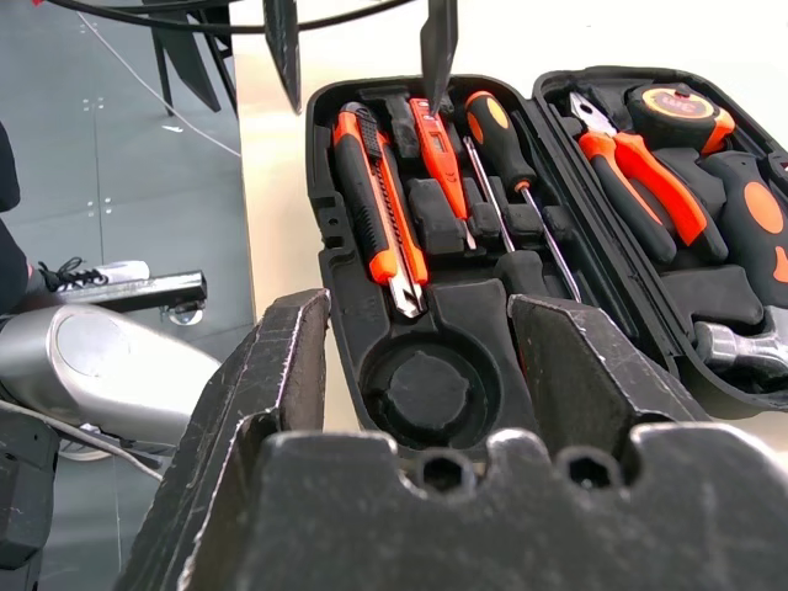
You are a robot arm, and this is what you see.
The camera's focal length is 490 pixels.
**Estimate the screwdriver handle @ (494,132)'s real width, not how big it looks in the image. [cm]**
2 centimeters

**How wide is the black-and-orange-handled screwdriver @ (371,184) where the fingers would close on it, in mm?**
29 millimeters

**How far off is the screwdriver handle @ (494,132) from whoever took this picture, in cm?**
30 centimeters

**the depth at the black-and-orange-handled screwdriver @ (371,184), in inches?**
10 inches

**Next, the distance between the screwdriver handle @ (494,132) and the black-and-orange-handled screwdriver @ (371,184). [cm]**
9 centimeters

